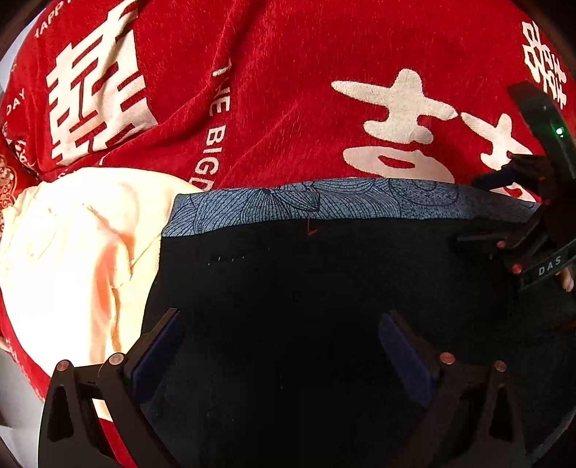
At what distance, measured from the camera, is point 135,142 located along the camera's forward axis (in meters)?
0.261

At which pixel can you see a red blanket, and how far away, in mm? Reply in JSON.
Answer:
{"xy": [286, 106], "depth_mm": 254}

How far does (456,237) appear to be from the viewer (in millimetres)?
143

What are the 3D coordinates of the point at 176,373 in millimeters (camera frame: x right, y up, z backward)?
(-79, -98, -123)

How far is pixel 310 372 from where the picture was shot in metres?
0.115

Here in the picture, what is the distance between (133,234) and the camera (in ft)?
0.657

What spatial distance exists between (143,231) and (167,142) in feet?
0.494

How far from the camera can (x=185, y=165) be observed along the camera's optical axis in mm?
278

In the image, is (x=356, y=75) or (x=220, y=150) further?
(x=220, y=150)

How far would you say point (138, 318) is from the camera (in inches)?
6.37

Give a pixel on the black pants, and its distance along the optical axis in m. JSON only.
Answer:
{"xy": [304, 308], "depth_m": 0.135}

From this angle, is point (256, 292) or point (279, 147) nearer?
point (256, 292)

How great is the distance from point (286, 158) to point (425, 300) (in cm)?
20.1

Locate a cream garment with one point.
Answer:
(77,253)

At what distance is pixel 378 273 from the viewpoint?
0.459 ft

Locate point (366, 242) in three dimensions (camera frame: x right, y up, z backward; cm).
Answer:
(5.5, -0.6, -15.2)

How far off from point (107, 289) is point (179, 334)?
0.424ft

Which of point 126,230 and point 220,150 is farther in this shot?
point 220,150

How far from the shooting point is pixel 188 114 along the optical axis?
0.824 ft

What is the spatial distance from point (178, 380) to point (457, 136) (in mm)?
395
